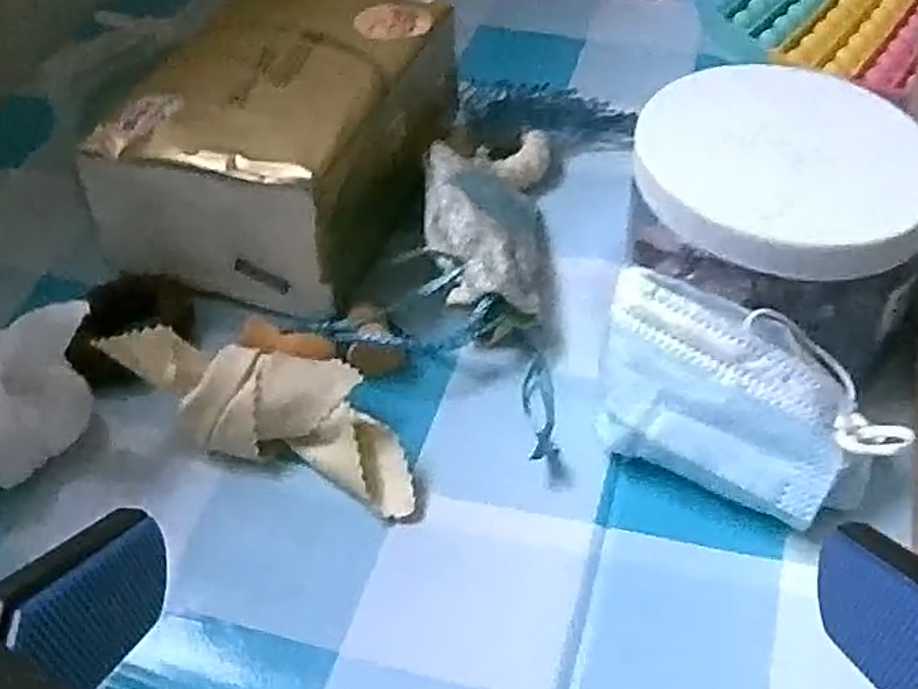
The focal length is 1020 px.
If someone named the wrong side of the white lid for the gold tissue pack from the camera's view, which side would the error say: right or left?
Right.
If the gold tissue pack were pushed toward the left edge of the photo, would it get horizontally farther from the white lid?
Yes.
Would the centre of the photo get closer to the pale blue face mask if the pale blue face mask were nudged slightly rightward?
No.
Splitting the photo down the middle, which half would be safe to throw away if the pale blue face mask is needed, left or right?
Left.
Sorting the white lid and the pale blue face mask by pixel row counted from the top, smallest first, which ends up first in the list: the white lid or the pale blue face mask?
The white lid.
